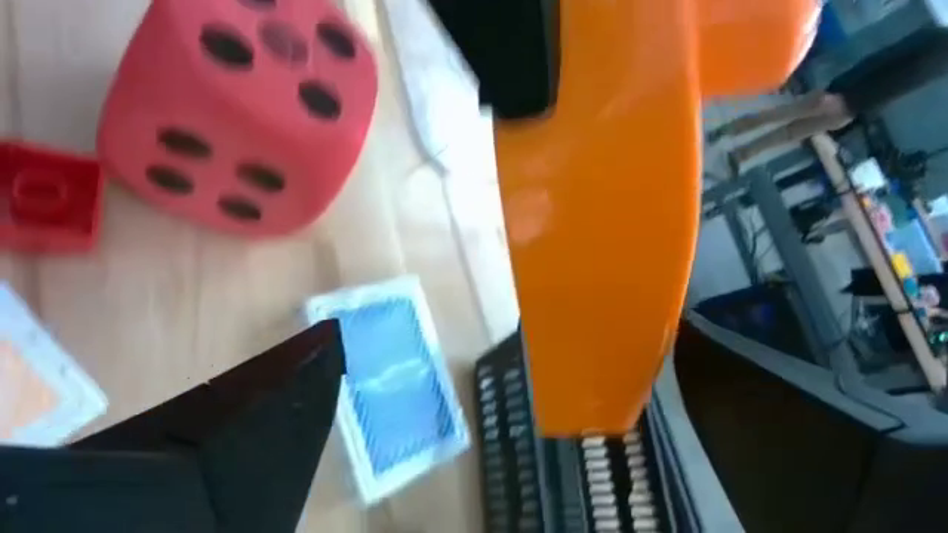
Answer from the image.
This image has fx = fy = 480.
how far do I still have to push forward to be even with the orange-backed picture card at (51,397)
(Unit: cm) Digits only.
2.5

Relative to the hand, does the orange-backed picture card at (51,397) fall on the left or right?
left

